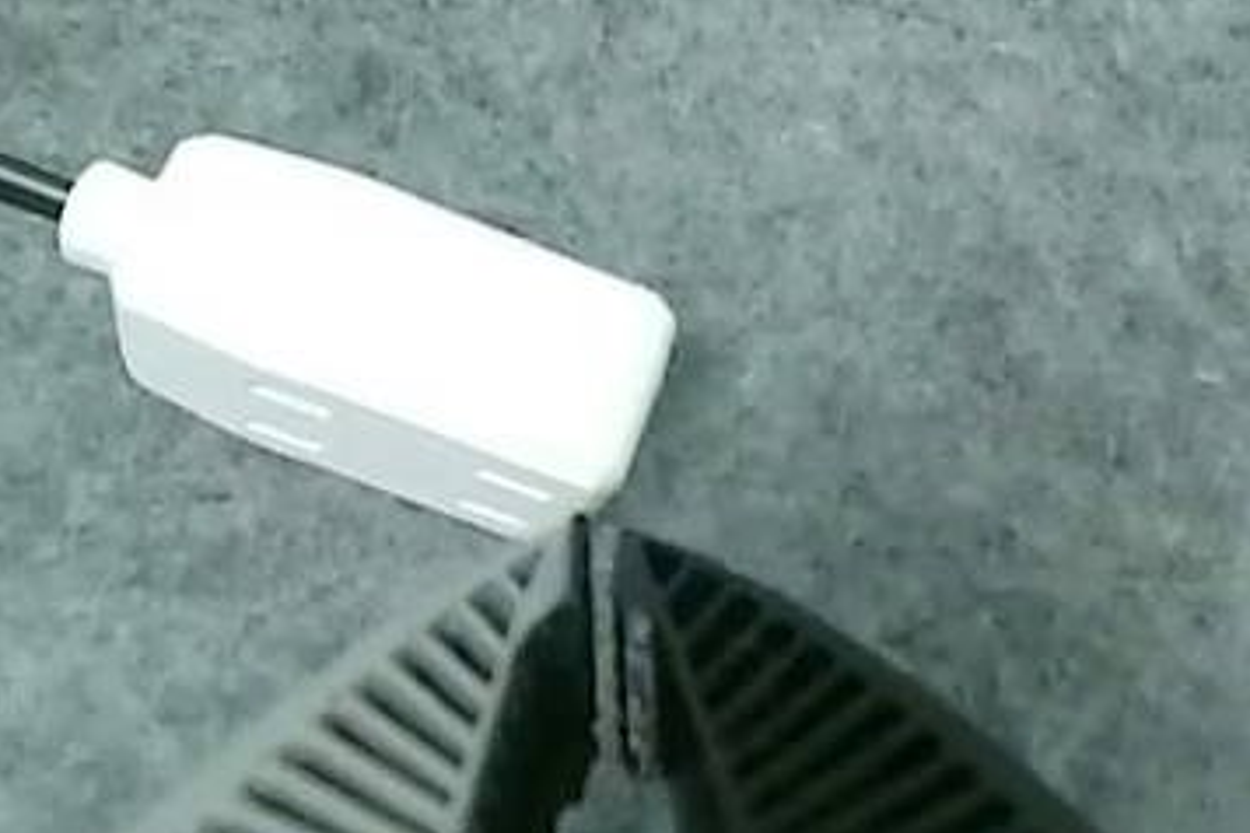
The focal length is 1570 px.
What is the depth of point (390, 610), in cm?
16.4
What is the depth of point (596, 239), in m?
0.186
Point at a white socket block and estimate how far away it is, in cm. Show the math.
Position in the image: (386, 327)
Endpoints: (65, 218), (642, 435)
Span in the image = √((642 - 65)² + (435 - 218)²) = 616 px
Actual span ≈ 5.8 cm
Distance from the camera = focal length · actual span / span in the image = 1570 · 5.8 / 616 = 14.8 cm
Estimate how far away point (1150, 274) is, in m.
0.210
